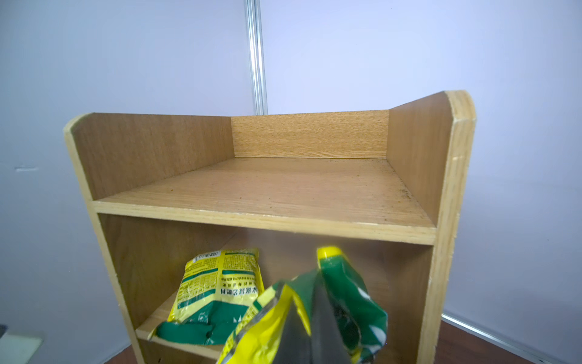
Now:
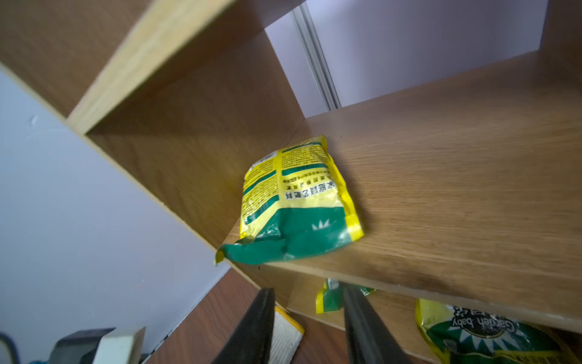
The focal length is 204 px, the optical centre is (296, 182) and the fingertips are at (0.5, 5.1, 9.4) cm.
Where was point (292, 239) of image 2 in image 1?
[217, 327]
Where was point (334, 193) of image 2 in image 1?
[255, 297]
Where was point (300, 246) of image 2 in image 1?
[220, 334]
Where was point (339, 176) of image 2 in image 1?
[261, 283]
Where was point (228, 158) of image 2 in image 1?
[179, 246]
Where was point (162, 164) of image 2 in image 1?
[132, 242]
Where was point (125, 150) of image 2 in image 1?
[114, 227]
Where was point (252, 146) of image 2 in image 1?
[200, 240]
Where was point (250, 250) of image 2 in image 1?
[184, 330]
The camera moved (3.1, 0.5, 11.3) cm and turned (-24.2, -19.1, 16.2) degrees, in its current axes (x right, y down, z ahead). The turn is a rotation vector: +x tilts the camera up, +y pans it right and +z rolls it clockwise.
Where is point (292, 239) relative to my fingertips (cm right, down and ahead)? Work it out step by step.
In image 1: (217, 327)
Lens distortion: small, but non-square pixels can throw off triangulation
Estimated depth ≈ 17.1 cm
Right of the camera ≈ -0.3 cm
Down from the camera ≈ 4.4 cm
Offset = (right, down, depth) - fingertips = (-0.3, 4.4, 17.1) - (0.5, 5.1, 9.4) = (-0.8, -0.7, 7.7) cm
Between the fingers? no
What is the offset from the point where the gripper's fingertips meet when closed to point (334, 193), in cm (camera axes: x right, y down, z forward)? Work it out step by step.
In image 1: (255, 297)
Lens distortion: small
Without the rotation = (255, 297) rotated by (24.2, 19.1, -16.2) degrees = (343, 198)
Parallax in x = 343 - 334 = 9 px, too small to triangulate
Estimated depth ≈ 18.3 cm
Right of the camera = (x - centre x) × depth / focal length = (334 - 296) × 18.3 / 204 = 3.4 cm
Down from the camera = (y - centre y) × depth / focal length = (193 - 182) × 18.3 / 204 = 1.0 cm
Offset = (right, down, depth) - fingertips = (3.4, 1.0, 18.3) - (0.5, 5.1, 9.4) = (2.9, -4.1, 8.9) cm
Between the fingers? no
